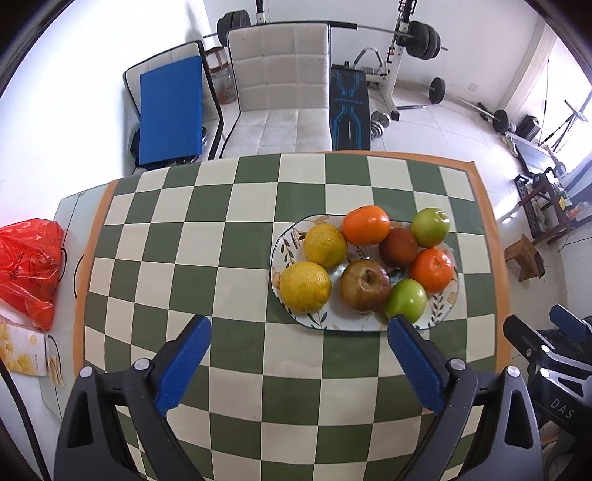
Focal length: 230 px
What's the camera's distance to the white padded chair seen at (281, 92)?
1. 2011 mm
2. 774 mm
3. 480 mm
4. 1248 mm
2. 774 mm
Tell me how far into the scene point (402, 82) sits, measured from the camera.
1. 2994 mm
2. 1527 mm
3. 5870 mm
2. 1527 mm
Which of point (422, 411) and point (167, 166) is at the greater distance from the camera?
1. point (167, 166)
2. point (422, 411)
1. point (167, 166)
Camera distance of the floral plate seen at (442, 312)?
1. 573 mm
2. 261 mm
2. 261 mm
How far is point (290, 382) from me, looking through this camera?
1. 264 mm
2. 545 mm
1. 264 mm
